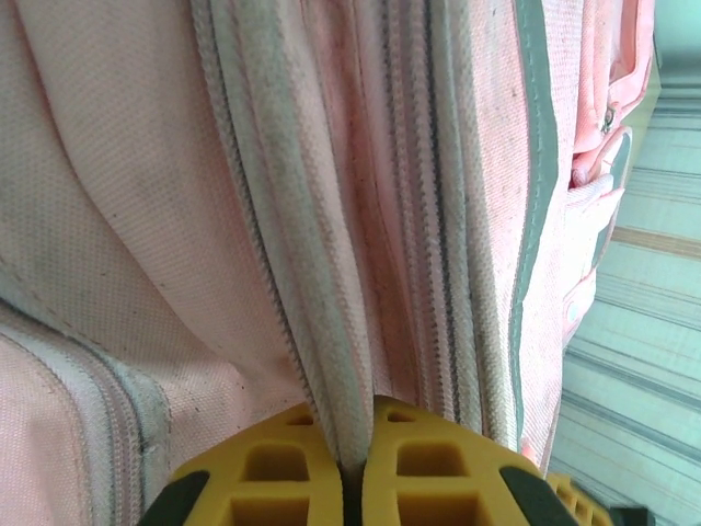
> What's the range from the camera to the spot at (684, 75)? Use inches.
Somewhere near 27.8 inches.
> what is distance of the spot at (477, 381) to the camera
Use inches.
Maybe 3.4 inches.
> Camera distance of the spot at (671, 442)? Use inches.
Somewhere near 25.3 inches.
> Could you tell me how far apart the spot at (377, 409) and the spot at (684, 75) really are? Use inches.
approx 35.6 inches
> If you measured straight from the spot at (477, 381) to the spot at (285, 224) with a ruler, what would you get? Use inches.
roughly 2.0 inches
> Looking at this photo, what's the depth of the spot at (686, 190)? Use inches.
The depth is 27.0 inches.
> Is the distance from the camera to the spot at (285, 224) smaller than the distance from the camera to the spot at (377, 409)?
Yep
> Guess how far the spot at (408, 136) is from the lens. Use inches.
Estimated at 2.8 inches.
